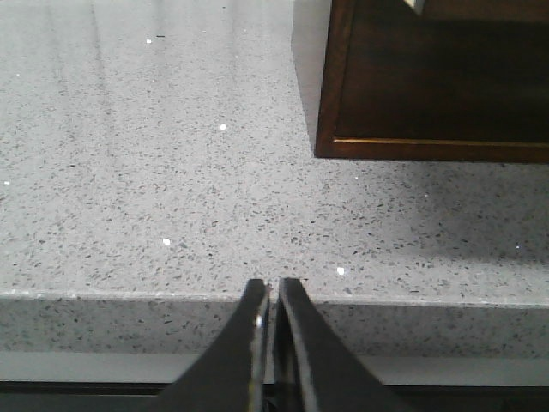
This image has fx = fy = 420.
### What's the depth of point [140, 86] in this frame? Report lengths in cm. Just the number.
38.2

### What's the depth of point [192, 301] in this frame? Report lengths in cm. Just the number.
18.7

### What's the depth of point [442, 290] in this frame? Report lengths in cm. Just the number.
19.4

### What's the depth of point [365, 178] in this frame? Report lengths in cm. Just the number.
26.9

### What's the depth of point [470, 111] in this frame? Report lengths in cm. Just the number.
26.7

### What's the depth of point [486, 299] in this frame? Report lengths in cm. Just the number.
19.0

